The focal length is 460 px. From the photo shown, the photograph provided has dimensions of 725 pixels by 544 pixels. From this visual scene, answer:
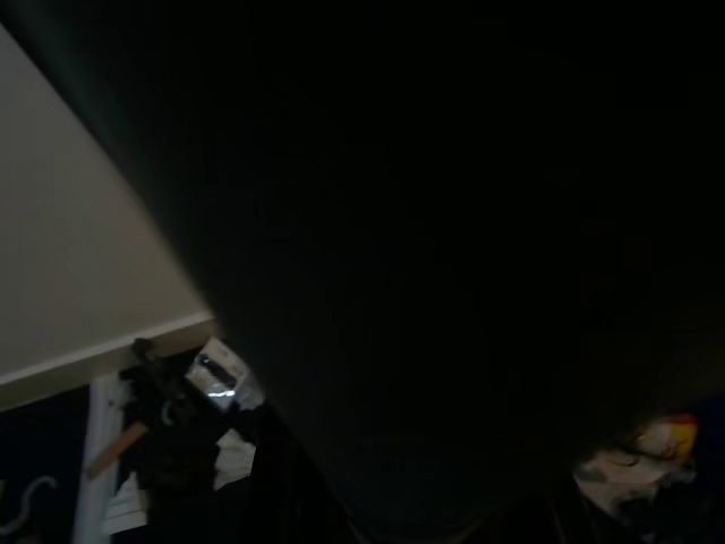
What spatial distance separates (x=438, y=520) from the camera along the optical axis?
7.7cm

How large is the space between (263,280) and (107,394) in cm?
95.9

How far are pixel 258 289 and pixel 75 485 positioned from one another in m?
0.932

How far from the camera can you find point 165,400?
2.816 ft

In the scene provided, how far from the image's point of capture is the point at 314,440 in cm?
8.4

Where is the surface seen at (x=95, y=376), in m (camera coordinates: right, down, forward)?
(-0.537, 0.214, 0.908)

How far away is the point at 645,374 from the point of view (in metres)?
0.084

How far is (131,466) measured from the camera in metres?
0.801

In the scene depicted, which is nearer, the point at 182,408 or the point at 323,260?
the point at 323,260

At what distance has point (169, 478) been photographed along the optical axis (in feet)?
2.455

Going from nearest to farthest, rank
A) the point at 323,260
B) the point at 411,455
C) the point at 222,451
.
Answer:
the point at 411,455
the point at 323,260
the point at 222,451

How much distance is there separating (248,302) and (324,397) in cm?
3.1

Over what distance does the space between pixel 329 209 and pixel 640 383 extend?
0.071m

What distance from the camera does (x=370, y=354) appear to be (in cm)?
7.9

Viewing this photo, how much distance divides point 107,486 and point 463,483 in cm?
92.2

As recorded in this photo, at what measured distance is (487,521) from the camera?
0.277 feet

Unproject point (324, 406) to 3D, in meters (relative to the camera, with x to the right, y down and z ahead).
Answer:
(-0.007, 0.025, 0.083)

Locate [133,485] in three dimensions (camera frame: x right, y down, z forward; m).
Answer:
(-0.395, 0.370, 0.775)

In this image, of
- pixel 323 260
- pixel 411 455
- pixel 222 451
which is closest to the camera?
pixel 411 455

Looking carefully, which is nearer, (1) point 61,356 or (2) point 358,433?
(2) point 358,433

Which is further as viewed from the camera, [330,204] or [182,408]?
[182,408]

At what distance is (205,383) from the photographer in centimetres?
85.9
